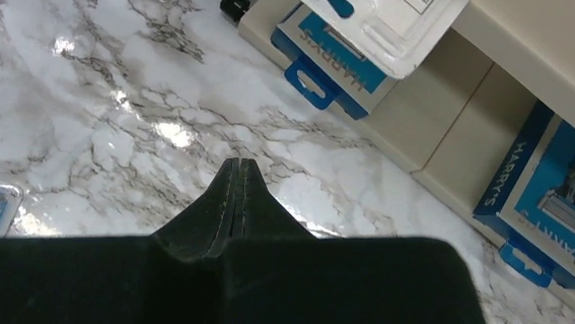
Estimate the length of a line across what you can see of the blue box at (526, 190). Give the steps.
Physical size ≈ 14.9 cm
Edges: (526, 121), (526, 276)
Size in pixels = 276 − 121 = 155 px
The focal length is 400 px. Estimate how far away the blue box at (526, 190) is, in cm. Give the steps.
Depth = focal length × physical size ÷ size in pixels = 400 × 14.9 ÷ 155 = 38.5 cm
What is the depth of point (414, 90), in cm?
39.9
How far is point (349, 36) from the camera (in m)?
0.171
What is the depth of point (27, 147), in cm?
37.0
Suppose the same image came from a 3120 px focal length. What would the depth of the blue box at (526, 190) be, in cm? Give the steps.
Depth = focal length × physical size ÷ size in pixels = 3120 × 14.9 ÷ 155 = 299.9 cm
